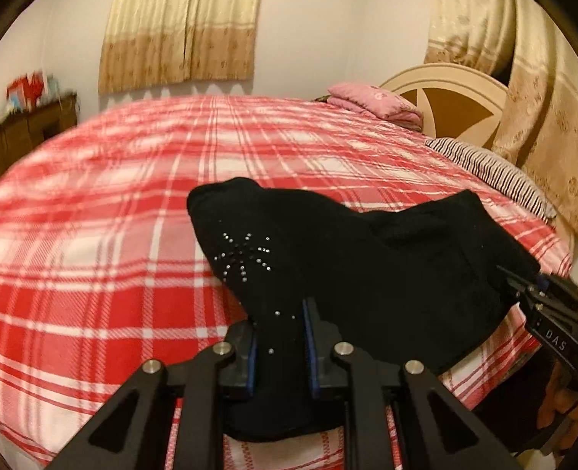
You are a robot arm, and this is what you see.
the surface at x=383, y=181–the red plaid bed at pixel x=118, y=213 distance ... 37.1 centimeters
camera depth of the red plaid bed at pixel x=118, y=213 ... 19.8 centimeters
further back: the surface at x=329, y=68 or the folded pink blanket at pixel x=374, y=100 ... The surface at x=329, y=68
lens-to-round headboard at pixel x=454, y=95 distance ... 90.5 centimeters
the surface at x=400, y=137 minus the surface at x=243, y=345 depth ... 70.4 centimeters
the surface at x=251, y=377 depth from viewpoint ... 6.4 centimeters
